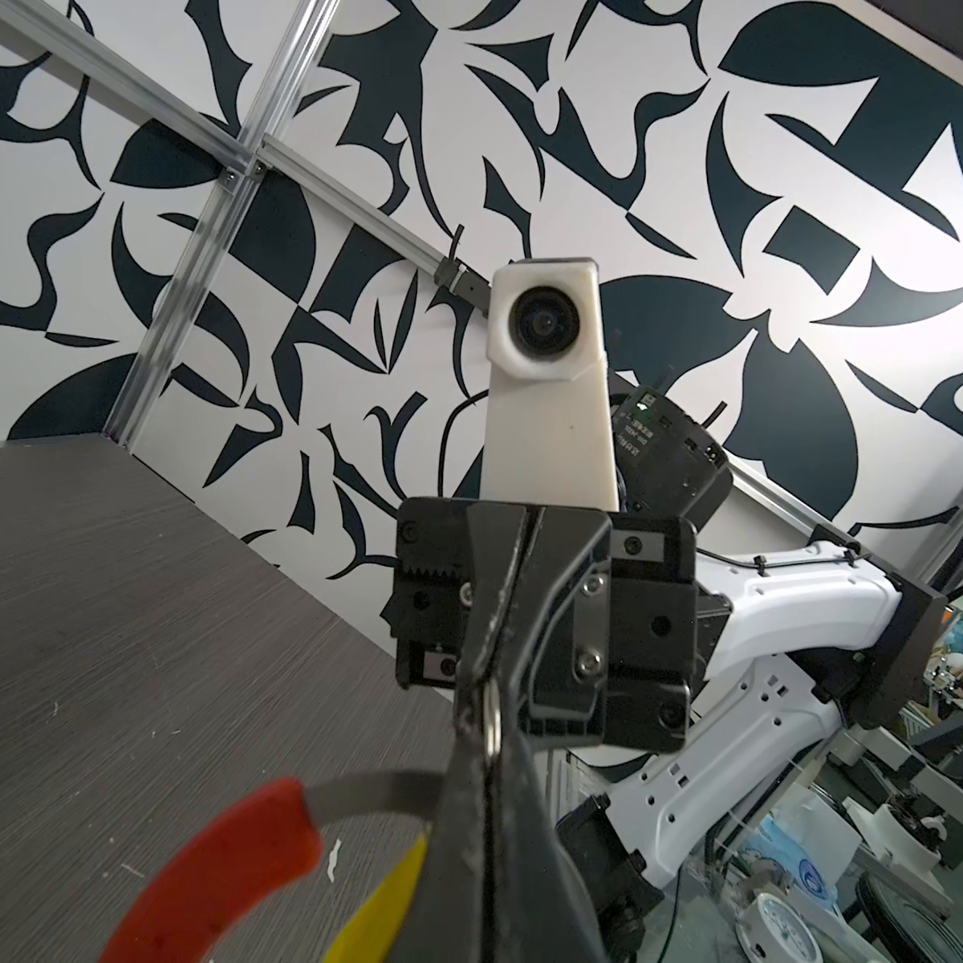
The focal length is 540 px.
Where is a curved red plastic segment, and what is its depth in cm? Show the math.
Pixel: (254, 851)
Endpoints: (182, 849), (239, 918)
Span in the image = sqrt((239 - 182)^2 + (918 - 849)^2) = 89 px
Actual span ≈ 1.5 cm
Depth = focal length * actual span / span in the image = 540 * 1.5 / 89 = 9.1 cm
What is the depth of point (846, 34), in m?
0.628
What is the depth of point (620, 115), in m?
0.674
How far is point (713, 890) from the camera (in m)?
0.697
